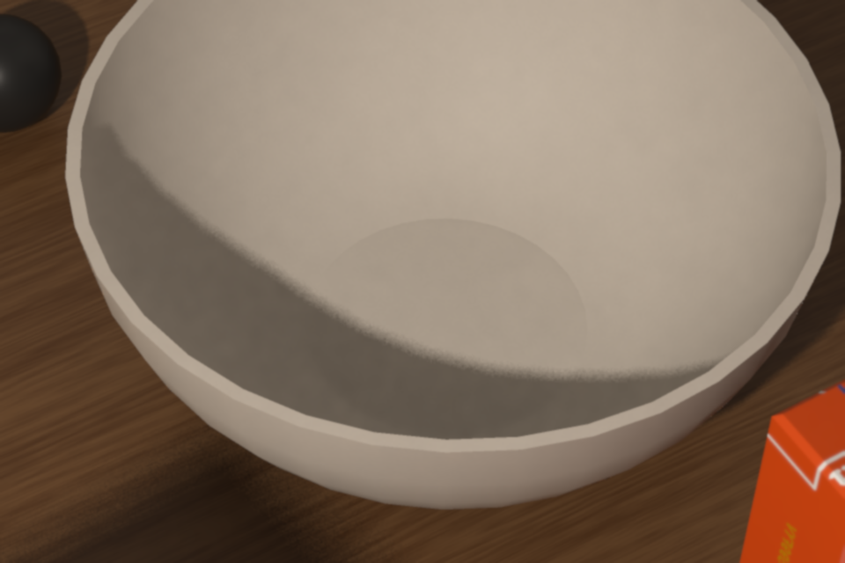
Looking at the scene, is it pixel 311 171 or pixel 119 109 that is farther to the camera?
pixel 311 171

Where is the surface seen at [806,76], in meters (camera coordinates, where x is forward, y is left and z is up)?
(0.504, -0.084, 0.045)

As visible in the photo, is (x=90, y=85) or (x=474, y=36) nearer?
(x=90, y=85)

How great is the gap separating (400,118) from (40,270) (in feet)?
0.308

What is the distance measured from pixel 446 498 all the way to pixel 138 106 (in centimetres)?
12.4

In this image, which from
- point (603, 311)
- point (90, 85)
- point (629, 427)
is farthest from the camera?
point (603, 311)

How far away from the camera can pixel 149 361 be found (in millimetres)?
466

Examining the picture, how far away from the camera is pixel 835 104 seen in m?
0.591

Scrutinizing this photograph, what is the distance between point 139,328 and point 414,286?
0.340 feet

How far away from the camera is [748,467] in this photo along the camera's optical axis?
517mm

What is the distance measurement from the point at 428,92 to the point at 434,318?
60 mm

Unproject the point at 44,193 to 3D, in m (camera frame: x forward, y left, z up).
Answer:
(0.567, 0.092, 0.022)

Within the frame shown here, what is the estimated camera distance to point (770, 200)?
0.517 m

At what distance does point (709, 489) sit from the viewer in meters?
0.513

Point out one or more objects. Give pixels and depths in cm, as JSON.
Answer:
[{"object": "bowl", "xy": [453, 227], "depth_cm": 55.6}]

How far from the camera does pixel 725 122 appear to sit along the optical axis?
20.98 inches

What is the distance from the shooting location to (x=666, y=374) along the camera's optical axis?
0.515m

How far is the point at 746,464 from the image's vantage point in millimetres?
517
